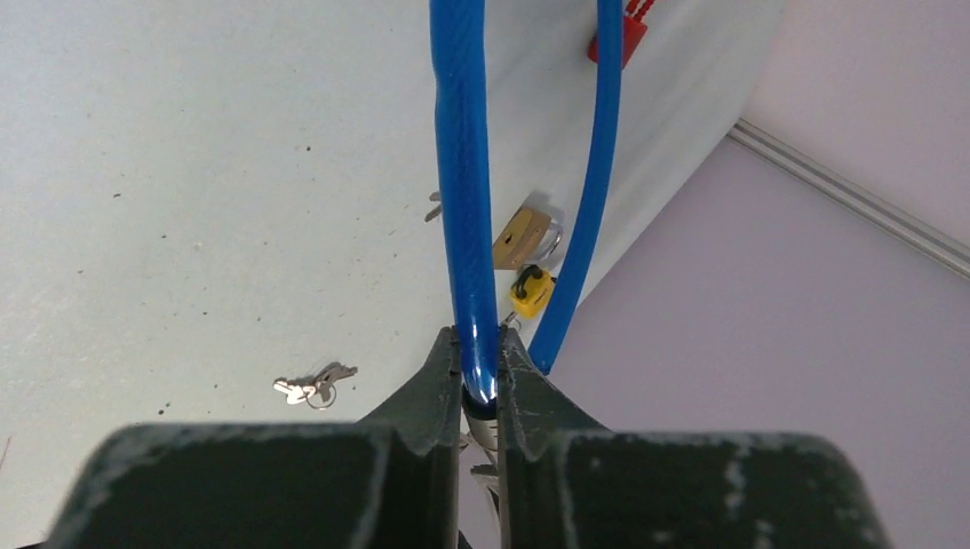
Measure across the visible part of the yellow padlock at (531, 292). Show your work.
True size ≈ 5.1 cm
Edges: (517, 312), (546, 271)
Size in the image = √((546 - 517)² + (312 - 271)²) = 50 px
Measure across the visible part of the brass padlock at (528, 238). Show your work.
True size ≈ 5.8 cm
Edges: (506, 269), (547, 214)
Size in the image = √((547 - 506)² + (269 - 214)²) = 69 px
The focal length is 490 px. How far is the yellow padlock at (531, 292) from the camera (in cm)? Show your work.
Depth = focal length × true size / size in the image = 490 × 5.1 / 50 = 50.0 cm
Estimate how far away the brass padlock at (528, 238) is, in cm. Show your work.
Depth = focal length × true size / size in the image = 490 × 5.8 / 69 = 41.2 cm
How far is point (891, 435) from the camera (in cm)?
71.4
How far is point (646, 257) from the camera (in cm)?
86.5
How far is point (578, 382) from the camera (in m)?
0.849
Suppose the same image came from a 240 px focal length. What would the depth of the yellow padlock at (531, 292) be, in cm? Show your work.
Depth = focal length × true size / size in the image = 240 × 5.1 / 50 = 24.5 cm
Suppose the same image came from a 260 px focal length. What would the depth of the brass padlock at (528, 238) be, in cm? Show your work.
Depth = focal length × true size / size in the image = 260 × 5.8 / 69 = 21.9 cm
